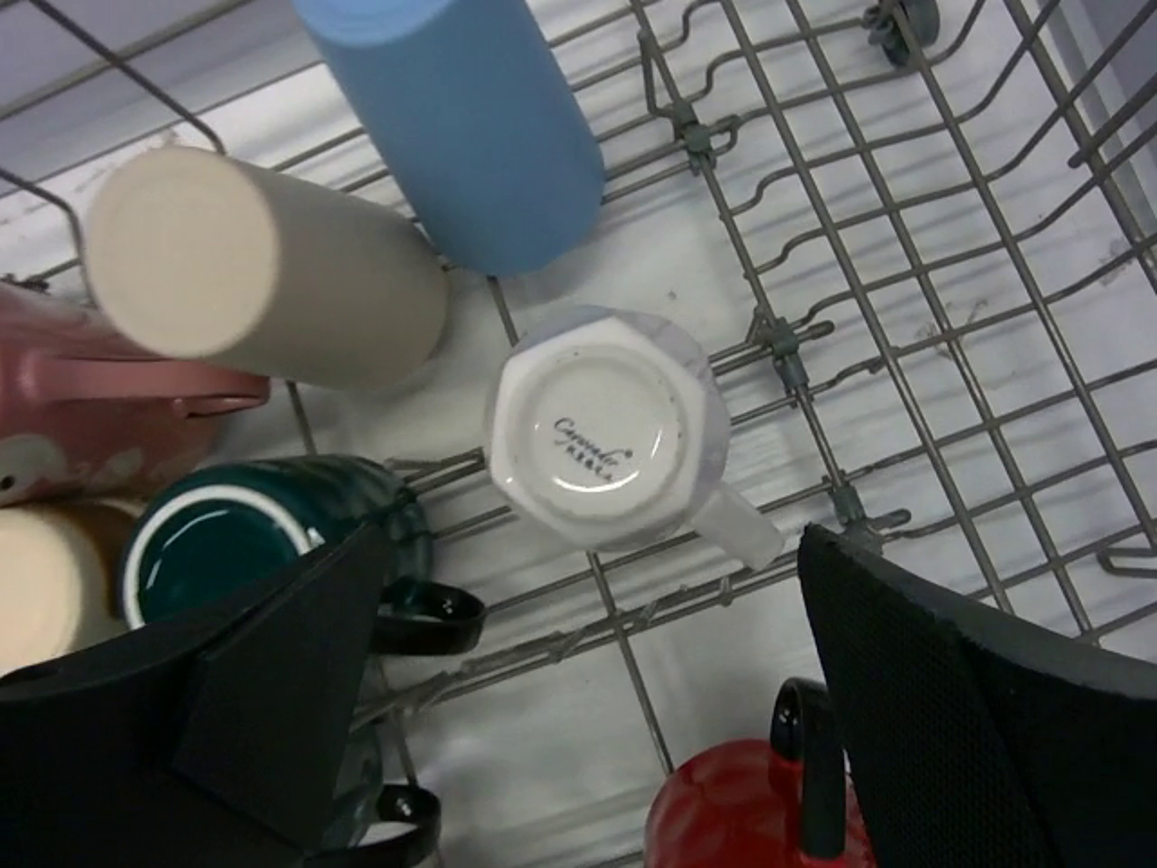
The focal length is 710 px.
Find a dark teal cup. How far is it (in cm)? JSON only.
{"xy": [230, 525], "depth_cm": 23.2}
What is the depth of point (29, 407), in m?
0.232
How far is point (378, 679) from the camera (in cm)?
31.9
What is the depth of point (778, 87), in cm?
34.2
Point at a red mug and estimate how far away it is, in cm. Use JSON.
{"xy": [752, 803], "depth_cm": 23.6}
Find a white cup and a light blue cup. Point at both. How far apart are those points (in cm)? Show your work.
White cup: at (608, 425), depth ~ 19.3 cm
Light blue cup: at (456, 89), depth ~ 21.6 cm
Difference in the image plane ~ 11.3 cm
Depth difference = 21.6 - 19.3 = 2.3 cm
Straight-line distance = sqrt(difference in the image plane**2 + depth difference**2) = sqrt(11.3**2 + 2.3**2) = 11.5 cm
